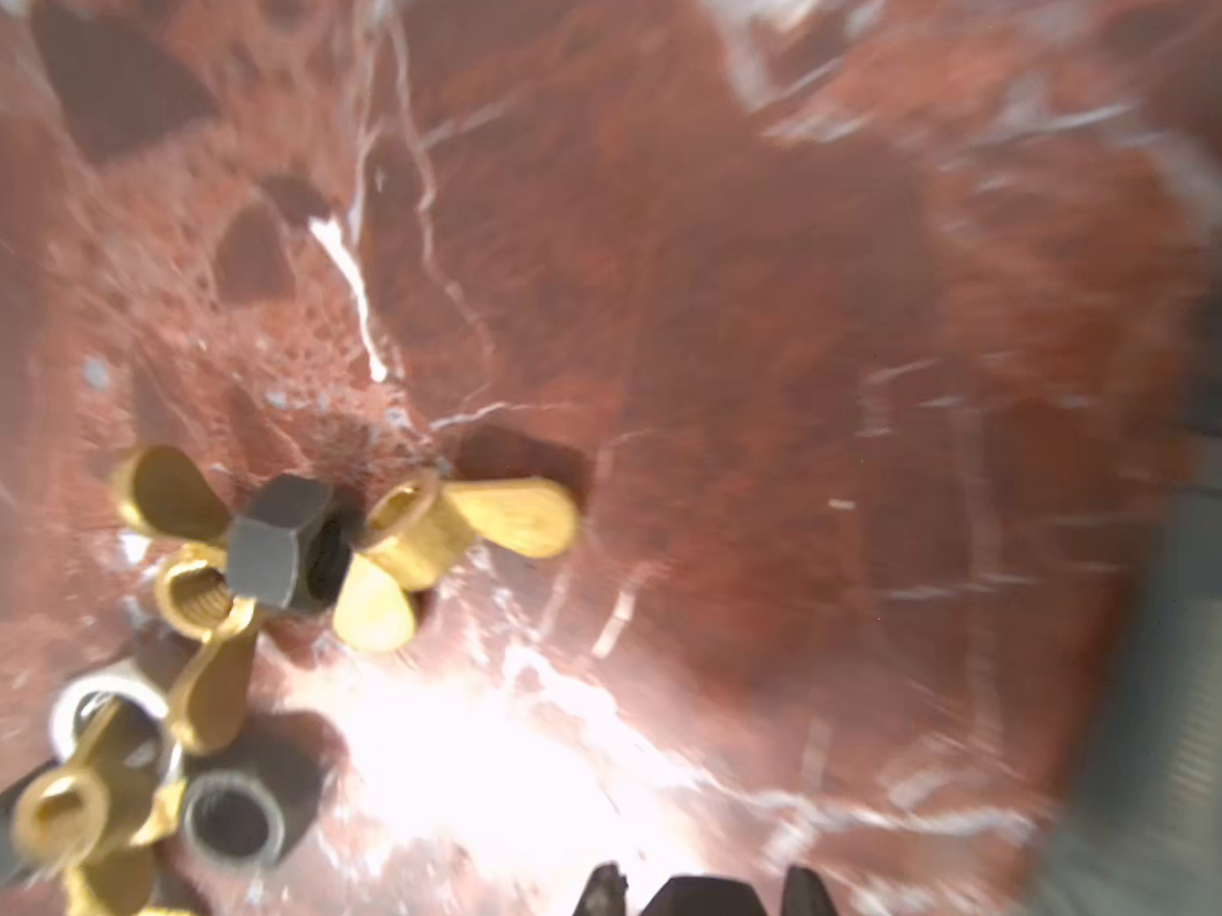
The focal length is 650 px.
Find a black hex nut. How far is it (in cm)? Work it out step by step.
Pixel: (294, 528)
Opposite edges: (273, 606), (306, 479)
Apparent size = √((306 − 273)² + (606 − 479)²) = 131 px
Actual size ≈ 2.0 cm
Distance from the camera = focal length × actual size / apparent size = 650 × 2.0 / 131 = 9.9 cm
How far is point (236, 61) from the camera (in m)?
0.108
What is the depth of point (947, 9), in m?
0.106
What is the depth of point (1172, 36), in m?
0.106
